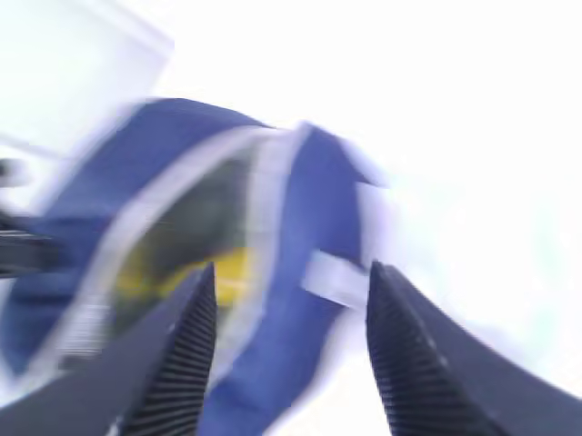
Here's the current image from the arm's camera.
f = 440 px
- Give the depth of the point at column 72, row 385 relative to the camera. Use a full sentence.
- The estimated depth of the point at column 72, row 385 from the camera is 6.9 centimetres.
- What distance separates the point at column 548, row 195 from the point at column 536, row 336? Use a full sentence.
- The distance of the point at column 548, row 195 from the point at column 536, row 336 is about 8.8 centimetres.
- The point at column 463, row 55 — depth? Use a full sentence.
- The distance between the lens and the point at column 463, row 55 is 35.3 centimetres.
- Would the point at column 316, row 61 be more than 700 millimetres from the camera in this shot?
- No.
